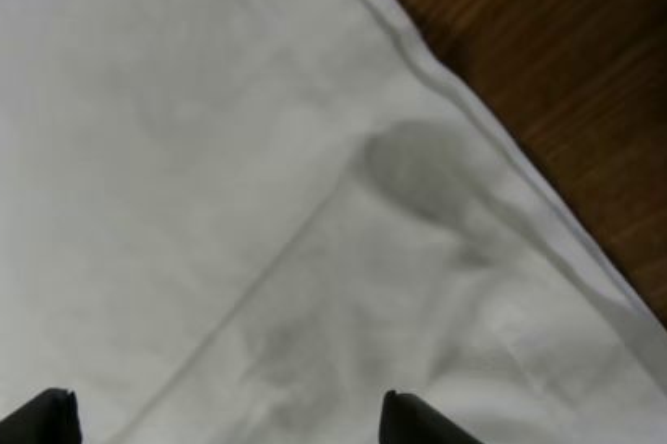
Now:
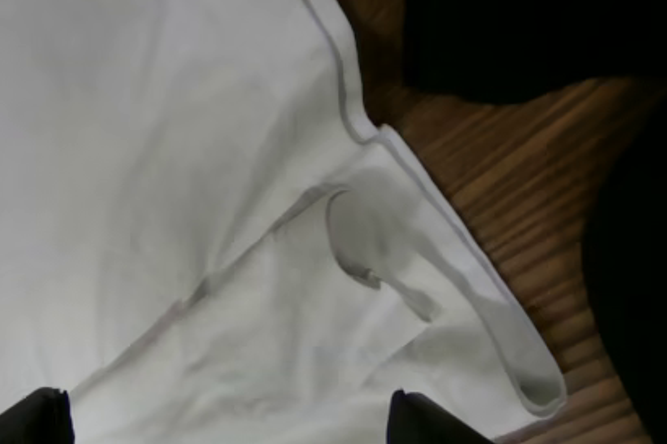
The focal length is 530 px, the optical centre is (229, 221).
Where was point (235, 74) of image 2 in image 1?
[473, 233]
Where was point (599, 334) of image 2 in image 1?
out of view
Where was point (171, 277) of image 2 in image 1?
out of view
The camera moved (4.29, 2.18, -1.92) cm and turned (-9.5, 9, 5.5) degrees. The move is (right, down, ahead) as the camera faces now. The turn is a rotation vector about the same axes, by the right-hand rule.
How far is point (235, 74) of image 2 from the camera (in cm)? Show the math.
Same point in image 1: (473, 233)
Lens distortion: small
Without the rotation = (473, 233) rotated by (9.5, -9, -5.5) degrees = (377, 128)
Disparity in x = 377 − 235 = 142 px
Pixels from centre = 377 − 229 = 148 px
Depth = (focal length × move right − pixels from centre × move ahead) / disparity = (530 × 4.29 − 148 × (-1.92)) / 142 = (2273.7 − (-284.16)) / 142 = 2557.86 / 142 = 18.0 cm
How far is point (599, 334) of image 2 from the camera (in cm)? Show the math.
Same point in image 1: out of view, so can't triangulate
Depth by eye ≈ 15.8 cm
